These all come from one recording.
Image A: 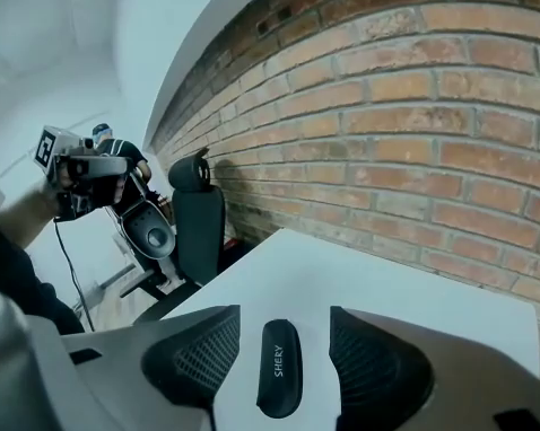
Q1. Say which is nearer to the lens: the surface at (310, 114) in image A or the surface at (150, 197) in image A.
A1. the surface at (310, 114) in image A

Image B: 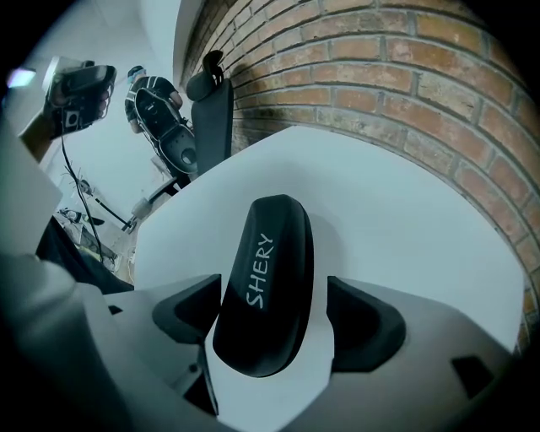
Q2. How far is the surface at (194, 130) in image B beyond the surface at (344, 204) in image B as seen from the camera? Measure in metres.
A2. 0.451 metres

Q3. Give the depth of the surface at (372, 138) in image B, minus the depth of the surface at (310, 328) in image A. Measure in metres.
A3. -0.069 metres

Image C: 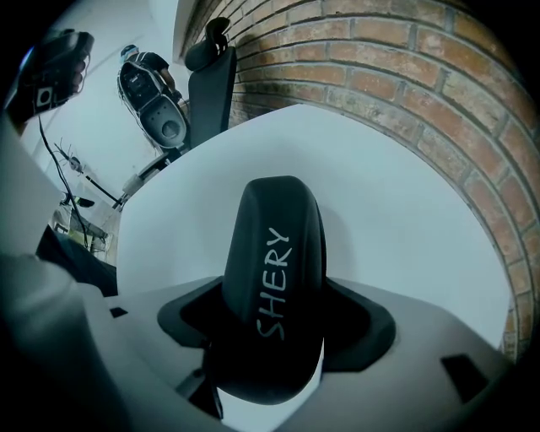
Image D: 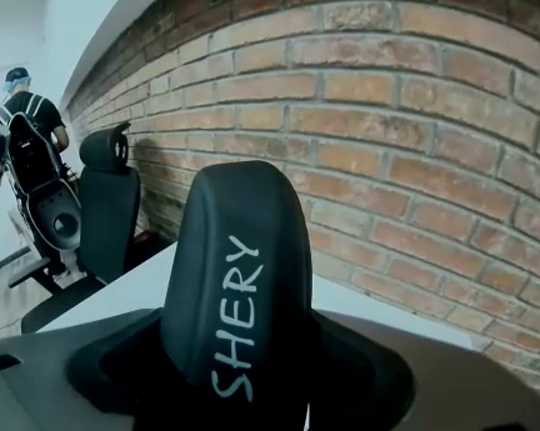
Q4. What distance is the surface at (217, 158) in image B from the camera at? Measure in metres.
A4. 0.485 metres

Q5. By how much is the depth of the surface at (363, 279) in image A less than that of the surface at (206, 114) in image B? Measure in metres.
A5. 0.086 metres

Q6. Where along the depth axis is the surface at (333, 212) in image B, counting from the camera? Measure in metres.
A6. 0.161 metres

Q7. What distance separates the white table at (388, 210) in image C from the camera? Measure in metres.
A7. 0.125 metres

